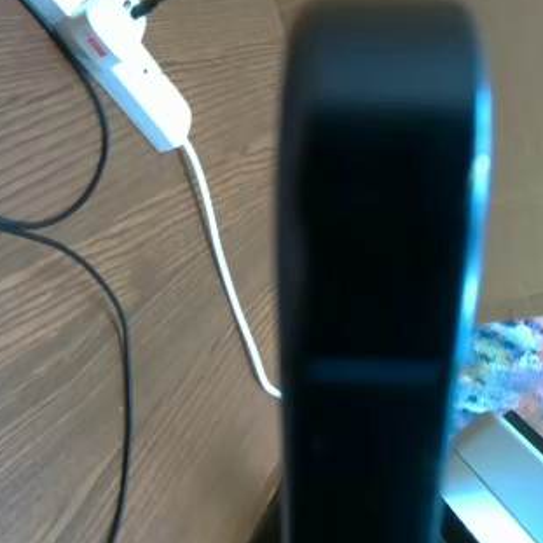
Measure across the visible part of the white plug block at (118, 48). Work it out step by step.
Real size ≈ 6.3 cm
Edge pixels: (91, 72), (145, 25)
Size in pixels = √((145 - 91)² + (72 - 25)²) = 72 px
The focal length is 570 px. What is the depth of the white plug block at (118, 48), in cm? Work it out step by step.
Depth = focal length · real size / size in pixels = 570 · 6.3 / 72 = 49.9 cm
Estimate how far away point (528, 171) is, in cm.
88.4
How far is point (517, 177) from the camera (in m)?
0.891
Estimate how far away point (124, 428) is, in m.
0.487
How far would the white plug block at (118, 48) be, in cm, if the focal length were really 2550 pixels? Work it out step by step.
Depth = focal length · real size / size in pixels = 2550 · 6.3 / 72 = 223.1 cm
